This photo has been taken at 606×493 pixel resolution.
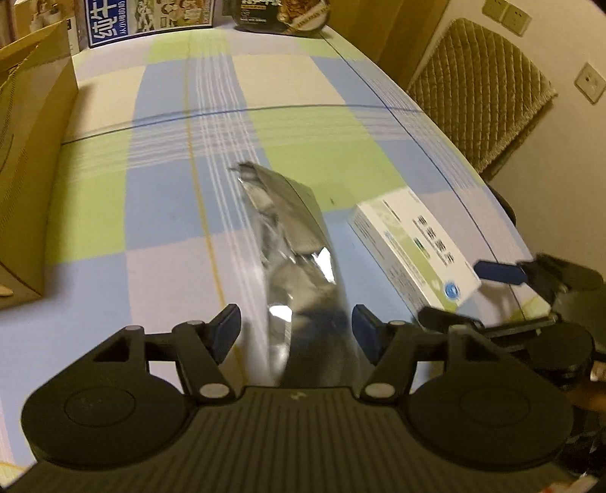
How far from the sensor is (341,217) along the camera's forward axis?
0.261 metres

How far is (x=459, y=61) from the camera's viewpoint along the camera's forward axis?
2.143ft

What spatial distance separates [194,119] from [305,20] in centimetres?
39.8

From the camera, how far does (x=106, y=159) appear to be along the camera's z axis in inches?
9.46

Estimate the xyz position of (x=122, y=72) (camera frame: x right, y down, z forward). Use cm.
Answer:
(-28.0, -26.9, 32.9)

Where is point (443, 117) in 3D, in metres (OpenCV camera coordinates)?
(0.482, -0.405, 0.781)

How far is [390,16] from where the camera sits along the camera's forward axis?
0.656 m

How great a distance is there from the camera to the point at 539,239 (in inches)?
24.44

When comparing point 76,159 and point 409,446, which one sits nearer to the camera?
point 409,446

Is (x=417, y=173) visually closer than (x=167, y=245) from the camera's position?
No

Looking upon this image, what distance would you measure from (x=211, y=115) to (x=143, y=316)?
242 millimetres

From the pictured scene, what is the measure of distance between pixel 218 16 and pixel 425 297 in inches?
26.41

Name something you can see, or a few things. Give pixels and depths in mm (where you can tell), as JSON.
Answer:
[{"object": "quilted chair", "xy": [480, 94], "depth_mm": 632}, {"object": "box", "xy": [413, 251], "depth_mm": 225}, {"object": "crumpled silver foil pouch", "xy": [299, 266]}]

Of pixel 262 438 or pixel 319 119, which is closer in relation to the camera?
pixel 262 438

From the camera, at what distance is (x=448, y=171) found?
13.68 inches

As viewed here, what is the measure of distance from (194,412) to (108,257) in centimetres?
19.0

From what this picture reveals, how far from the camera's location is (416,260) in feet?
0.725

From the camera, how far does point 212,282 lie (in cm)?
20.1
